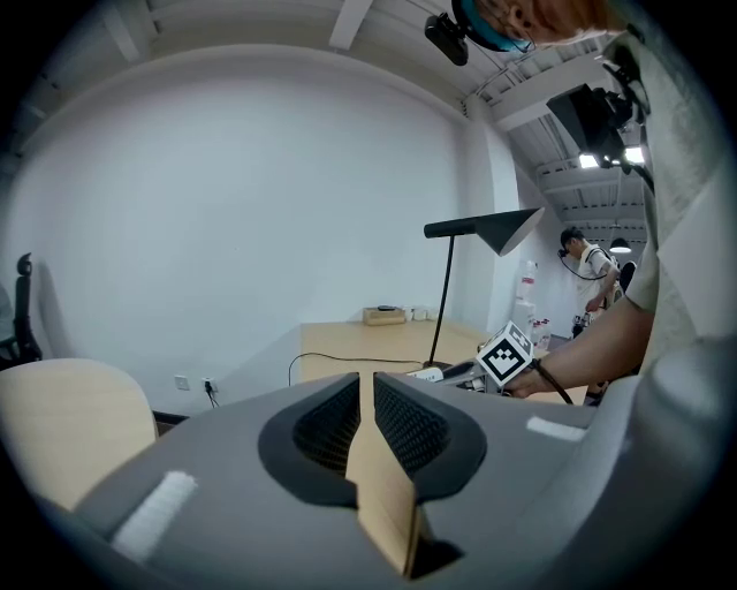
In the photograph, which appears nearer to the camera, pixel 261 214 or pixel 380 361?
pixel 380 361

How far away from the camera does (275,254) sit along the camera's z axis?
821 mm

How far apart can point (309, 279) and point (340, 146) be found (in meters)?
0.814

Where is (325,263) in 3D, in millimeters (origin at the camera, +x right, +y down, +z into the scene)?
(-242, -158, 928)

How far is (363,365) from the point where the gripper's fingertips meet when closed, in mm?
466

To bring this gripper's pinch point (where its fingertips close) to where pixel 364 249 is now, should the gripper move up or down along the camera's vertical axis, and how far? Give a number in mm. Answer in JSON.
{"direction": "up", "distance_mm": 305}

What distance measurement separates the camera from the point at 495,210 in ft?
3.672

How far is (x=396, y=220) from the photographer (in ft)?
3.497

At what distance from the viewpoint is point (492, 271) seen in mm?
1168

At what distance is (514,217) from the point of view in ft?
0.980

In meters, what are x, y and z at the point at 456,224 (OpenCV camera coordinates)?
(0.236, -0.185, 0.428)

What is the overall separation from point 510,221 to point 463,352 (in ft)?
1.753

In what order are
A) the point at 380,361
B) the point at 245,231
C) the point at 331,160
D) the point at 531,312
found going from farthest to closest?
the point at 531,312 > the point at 331,160 > the point at 245,231 > the point at 380,361

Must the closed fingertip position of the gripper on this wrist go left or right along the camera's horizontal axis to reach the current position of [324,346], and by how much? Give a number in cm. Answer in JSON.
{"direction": "left", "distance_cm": 18.8}

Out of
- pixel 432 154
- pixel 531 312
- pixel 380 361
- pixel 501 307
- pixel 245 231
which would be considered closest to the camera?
pixel 380 361

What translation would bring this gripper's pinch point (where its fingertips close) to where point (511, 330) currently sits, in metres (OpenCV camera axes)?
(0.231, 0.011, 0.132)

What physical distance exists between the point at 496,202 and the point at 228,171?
1.821m

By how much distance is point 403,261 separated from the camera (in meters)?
1.120

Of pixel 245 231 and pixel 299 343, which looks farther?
pixel 299 343

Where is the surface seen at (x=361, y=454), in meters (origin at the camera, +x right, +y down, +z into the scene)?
(-0.015, 0.284, 0.239)

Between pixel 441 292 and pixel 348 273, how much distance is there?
29.33 inches

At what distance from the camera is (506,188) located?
118.3cm

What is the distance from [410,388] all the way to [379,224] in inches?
41.27

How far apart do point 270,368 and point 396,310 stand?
810mm

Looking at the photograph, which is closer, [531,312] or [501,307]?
[501,307]

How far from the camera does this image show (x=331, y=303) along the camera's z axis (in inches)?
38.07

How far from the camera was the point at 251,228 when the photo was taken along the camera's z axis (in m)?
0.754
